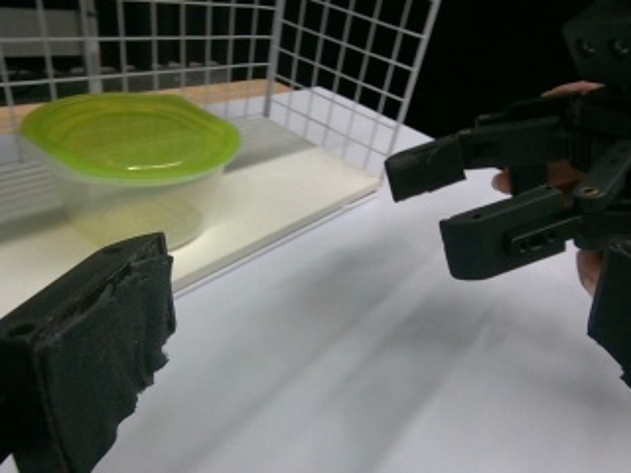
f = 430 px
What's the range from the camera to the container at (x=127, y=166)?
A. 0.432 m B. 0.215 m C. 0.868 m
B. 0.215 m
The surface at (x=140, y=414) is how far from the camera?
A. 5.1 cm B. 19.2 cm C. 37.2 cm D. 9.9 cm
B. 19.2 cm
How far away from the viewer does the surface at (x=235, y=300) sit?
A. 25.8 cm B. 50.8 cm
A. 25.8 cm
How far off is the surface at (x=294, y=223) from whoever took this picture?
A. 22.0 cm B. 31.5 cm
B. 31.5 cm
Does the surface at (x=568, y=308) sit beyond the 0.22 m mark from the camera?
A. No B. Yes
B. Yes
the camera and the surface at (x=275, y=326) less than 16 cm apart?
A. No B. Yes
A. No
